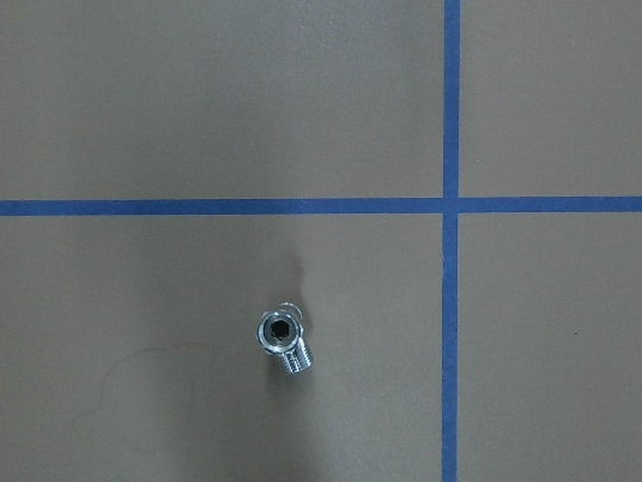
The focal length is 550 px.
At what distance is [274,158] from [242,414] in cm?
17.0

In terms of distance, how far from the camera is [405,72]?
1.163 ft

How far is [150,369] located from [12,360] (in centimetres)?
9.2

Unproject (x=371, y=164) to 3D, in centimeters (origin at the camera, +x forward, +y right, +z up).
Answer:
(35.8, 3.3, 5.0)

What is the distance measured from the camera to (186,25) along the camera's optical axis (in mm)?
355

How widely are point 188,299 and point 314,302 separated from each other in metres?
0.083

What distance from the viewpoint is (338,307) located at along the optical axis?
0.365 meters

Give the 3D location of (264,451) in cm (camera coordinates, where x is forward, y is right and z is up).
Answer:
(37.1, -3.8, -14.0)

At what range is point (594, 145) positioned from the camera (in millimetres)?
355

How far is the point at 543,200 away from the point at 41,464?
376mm

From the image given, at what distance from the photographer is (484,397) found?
367mm

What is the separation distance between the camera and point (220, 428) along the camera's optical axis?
1.217ft

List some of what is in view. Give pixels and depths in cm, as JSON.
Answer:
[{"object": "pipe", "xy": [284, 341], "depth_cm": 31.4}]

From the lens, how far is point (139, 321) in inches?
14.45

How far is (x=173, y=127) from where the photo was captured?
0.359 metres
